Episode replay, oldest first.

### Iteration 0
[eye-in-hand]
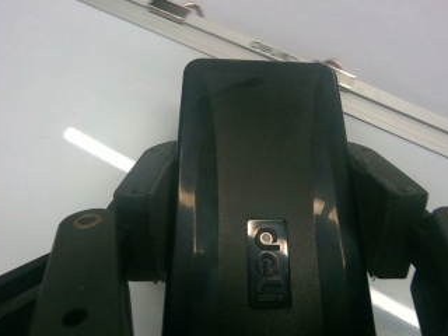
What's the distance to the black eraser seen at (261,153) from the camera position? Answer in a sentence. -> That's 83 mm.

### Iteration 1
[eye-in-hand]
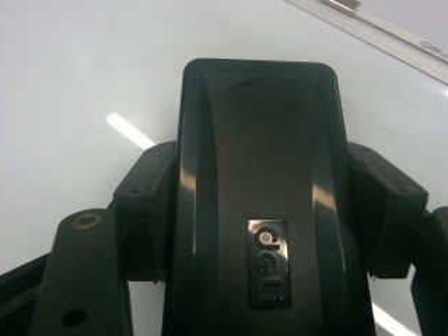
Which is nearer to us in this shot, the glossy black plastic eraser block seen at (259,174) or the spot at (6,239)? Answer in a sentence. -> The glossy black plastic eraser block seen at (259,174) is in front.
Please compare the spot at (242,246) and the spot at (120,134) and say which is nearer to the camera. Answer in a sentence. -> The spot at (242,246) sits closer.
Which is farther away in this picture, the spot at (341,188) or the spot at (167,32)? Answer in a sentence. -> That's the spot at (167,32).
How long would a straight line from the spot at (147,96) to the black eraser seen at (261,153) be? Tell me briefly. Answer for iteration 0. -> Around 67 mm, point to point.
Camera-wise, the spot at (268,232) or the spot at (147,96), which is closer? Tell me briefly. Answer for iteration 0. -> Going with the spot at (268,232).
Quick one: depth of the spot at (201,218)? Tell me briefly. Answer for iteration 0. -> Approximately 77 mm.
